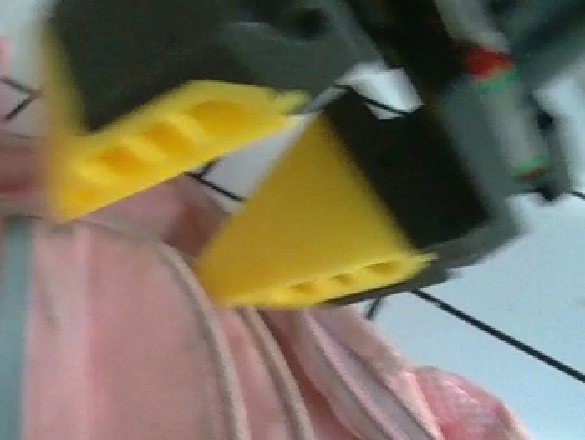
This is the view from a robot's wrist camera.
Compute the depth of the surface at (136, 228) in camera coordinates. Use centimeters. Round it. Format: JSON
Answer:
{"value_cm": 21}
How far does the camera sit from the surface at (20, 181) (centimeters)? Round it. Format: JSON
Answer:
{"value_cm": 24}
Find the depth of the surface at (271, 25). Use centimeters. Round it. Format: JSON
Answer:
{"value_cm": 11}
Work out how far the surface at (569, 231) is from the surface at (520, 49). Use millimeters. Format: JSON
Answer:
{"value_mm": 227}
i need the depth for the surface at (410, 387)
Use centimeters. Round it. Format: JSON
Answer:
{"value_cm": 20}
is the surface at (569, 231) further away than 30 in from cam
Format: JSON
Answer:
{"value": false}
